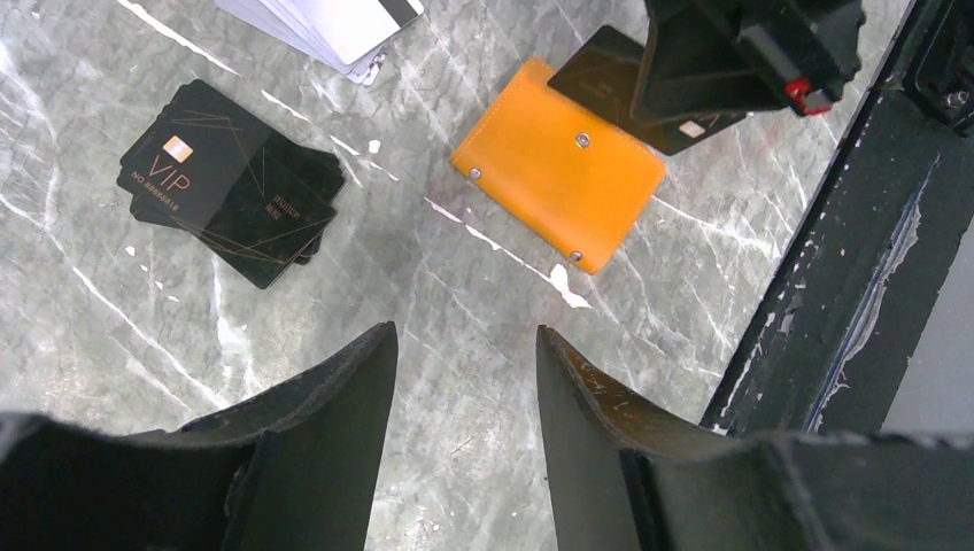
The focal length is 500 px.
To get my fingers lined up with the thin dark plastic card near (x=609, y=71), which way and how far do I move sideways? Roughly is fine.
Right 6 cm
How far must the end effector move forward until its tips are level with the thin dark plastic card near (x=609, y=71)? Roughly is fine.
14 cm
